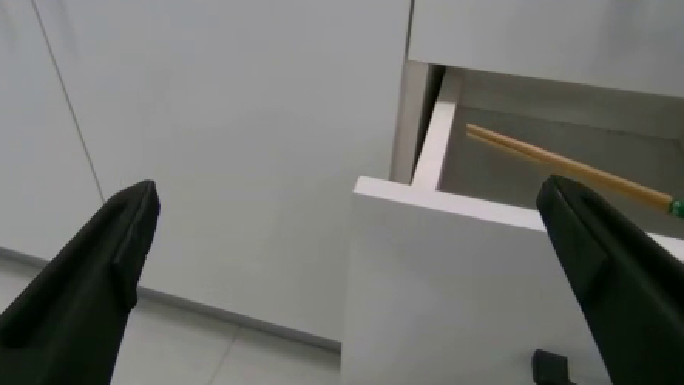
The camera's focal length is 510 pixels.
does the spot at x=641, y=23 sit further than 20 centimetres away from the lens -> Yes.
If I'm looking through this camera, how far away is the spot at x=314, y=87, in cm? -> ~47.6 centimetres.
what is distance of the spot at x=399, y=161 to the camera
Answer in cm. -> ~50.0 centimetres.
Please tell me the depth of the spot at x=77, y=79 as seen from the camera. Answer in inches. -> ~21.3 inches.
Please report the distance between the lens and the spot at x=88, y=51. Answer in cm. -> ~51.6 centimetres.
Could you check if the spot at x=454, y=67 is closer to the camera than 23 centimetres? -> No.
